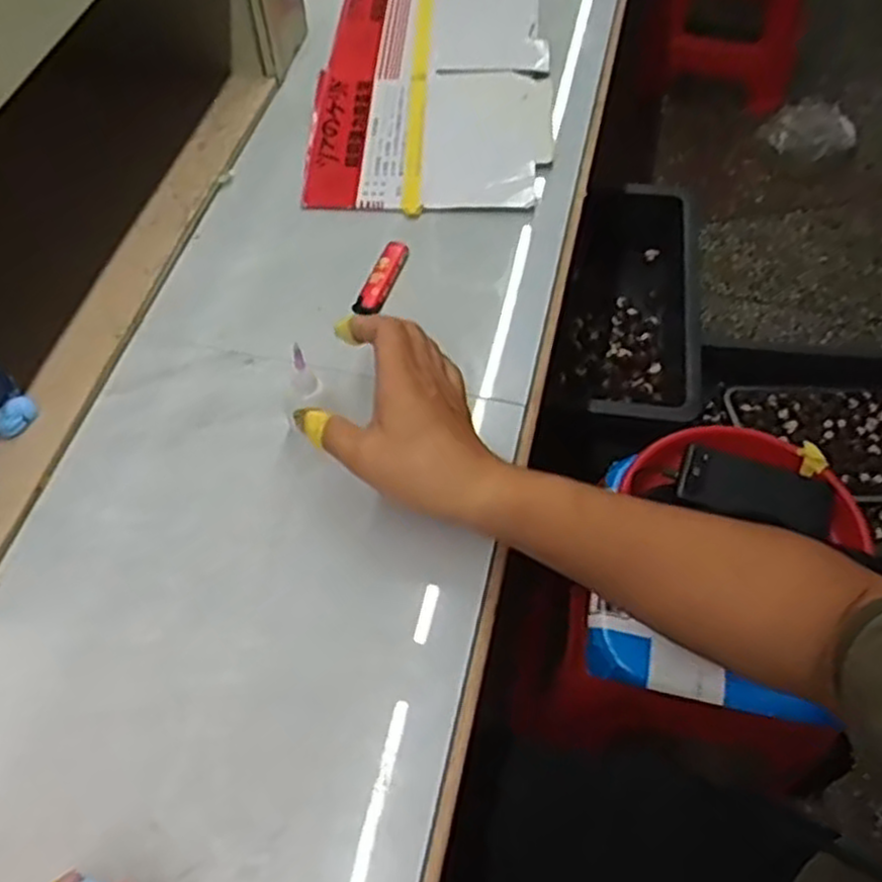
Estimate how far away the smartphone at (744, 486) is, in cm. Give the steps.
Edge pixels: (678, 472), (833, 512)
Actual size across the view: about 16.9 cm
Size in the image = sqrt((833 - 678)^2 + (512 - 472)^2) = 160 px
Focal length: about 800 px
Depth = focal length * actual size / size in the image = 800 * 16.9 / 160 = 84.5 cm
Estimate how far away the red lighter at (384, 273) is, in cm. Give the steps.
Edge pixels: (401, 241), (362, 315)
Actual size across the view: about 6.8 cm
Size in the image = sqrt((401 - 362)^2 + (315 - 241)^2) = 84 px
Depth = focal length * actual size / size in the image = 800 * 6.8 / 84 = 64.8 cm
